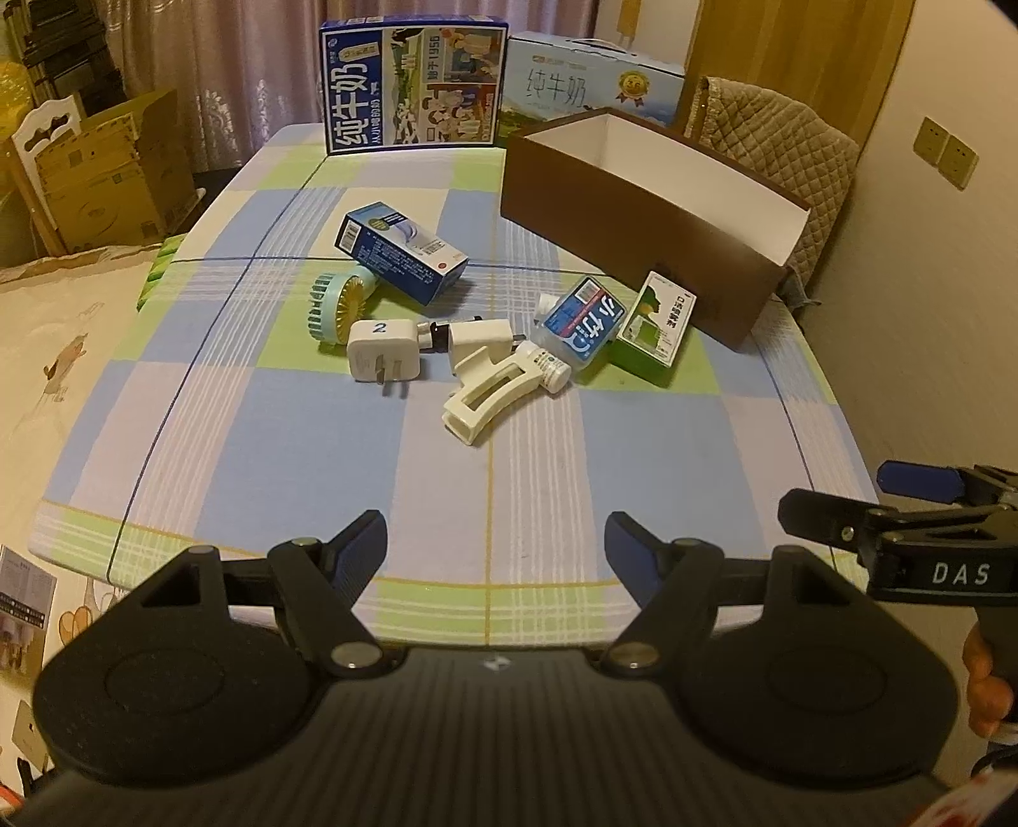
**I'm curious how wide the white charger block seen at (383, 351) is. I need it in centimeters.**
approx. 5.9 cm

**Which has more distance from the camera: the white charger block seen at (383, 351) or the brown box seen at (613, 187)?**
the brown box

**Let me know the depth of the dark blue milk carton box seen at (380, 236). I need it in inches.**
approx. 16.3 in

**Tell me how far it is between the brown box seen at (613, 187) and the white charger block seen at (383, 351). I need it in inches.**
approx. 11.3 in

